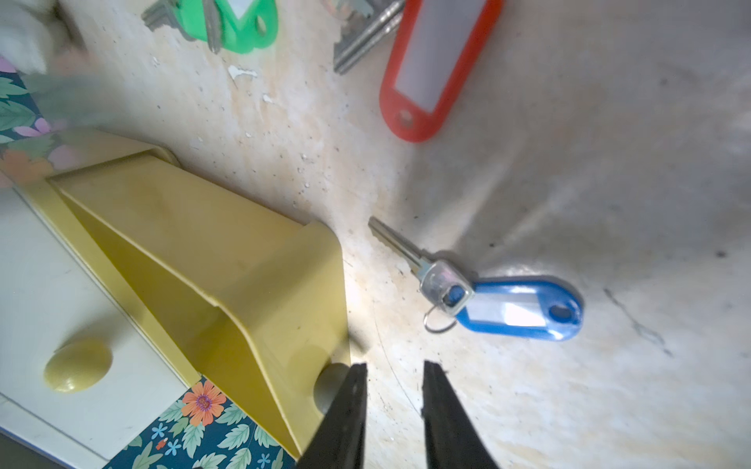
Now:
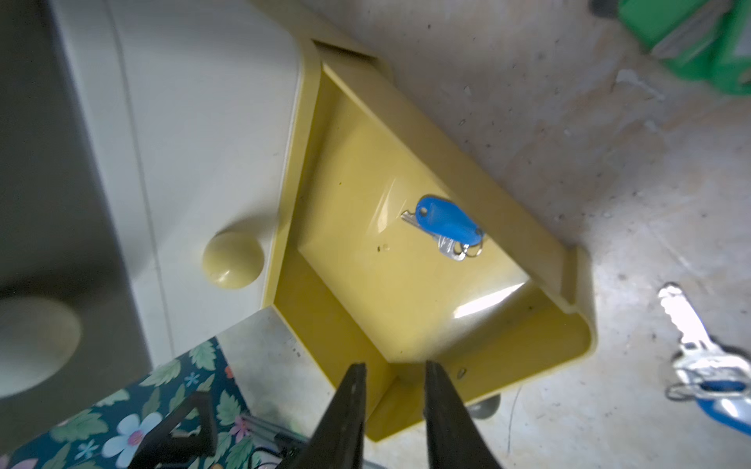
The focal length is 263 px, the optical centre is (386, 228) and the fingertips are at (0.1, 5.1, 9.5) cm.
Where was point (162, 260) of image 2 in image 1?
[8, 393]
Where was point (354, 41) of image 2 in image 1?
[140, 143]
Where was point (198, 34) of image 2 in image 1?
out of view
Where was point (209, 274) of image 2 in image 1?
[54, 387]
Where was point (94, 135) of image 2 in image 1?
out of view
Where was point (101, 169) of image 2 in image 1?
out of view
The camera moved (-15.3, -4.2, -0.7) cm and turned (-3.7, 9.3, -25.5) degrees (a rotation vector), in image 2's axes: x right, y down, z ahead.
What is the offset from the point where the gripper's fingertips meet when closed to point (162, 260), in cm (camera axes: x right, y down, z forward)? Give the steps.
In image 1: (8, 393)
Lens distortion: small
Without the rotation = (8, 393) rotated by (3.7, -9.3, 25.5) degrees = (-202, 179)
Disparity in x = -202 − 162 = -364 px
Pixels from centre = -202 − 386 = -588 px
Depth = (focal length × move right − pixels from centre × move ahead) / disparity = (263 × (-15.3) − (-588) × (-0.7)) / (-364) = (-4023.9 − 411.6) / (-364) = -4435.5 / (-364) = 12.2 cm
Right of the camera = (x − centre x) × depth / focal length = (162 − 386) × 12.2 / 263 = -10.4 cm
Down from the camera = (y − centre y) × depth / focal length = (260 − 228) × 12.2 / 263 = 1.5 cm
Offset = (right, down, depth) − fingertips = (-10.4, 1.5, 12.2) − (0.1, 5.1, 9.5) = (-10.5, -3.6, 2.7) cm
Would the fingertips close on that exact spot? no
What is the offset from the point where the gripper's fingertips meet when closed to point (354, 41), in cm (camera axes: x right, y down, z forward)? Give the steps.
In image 1: (140, 143)
Lens distortion: small
Without the rotation = (140, 143) rotated by (3.7, -9.3, 25.5) degrees = (117, -25)
Disparity in x = 117 − 354 = -237 px
Pixels from centre = 117 − 386 = -269 px
Depth = (focal length × move right − pixels from centre × move ahead) / disparity = (263 × (-15.3) − (-269) × (-0.7)) / (-237) = (-4023.9 − 188.3) / (-237) = -4212.2 / (-237) = 17.8 cm
Right of the camera ≈ -2.2 cm
Down from the camera ≈ -11.9 cm
Offset = (right, down, depth) − fingertips = (-2.2, -11.9, 17.8) − (0.1, 5.1, 9.5) = (-2.3, -17.0, 8.3) cm
Would the fingertips close on that exact spot? no
